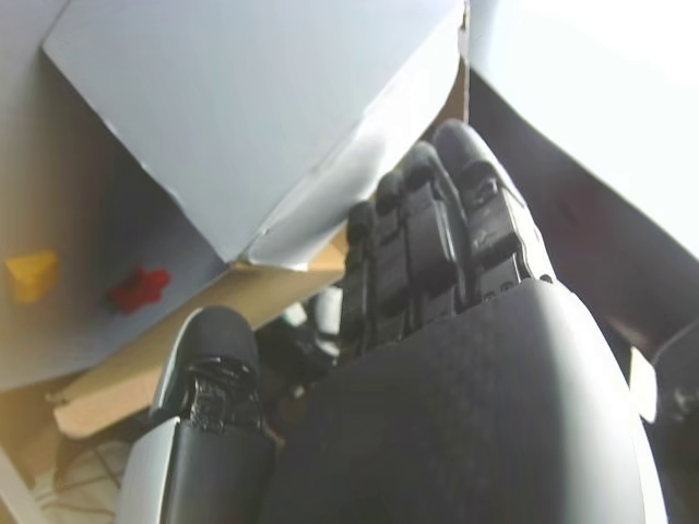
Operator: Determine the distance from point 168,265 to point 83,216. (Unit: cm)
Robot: Approximately 13.6 centimetres
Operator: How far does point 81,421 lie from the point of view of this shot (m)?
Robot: Approximately 0.193 metres
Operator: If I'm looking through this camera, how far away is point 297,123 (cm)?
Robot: Approximately 14.2 centimetres
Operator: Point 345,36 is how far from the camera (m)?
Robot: Approximately 0.139 metres
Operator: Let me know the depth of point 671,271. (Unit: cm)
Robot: Approximately 41.3 centimetres
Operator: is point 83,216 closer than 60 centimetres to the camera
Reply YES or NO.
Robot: YES
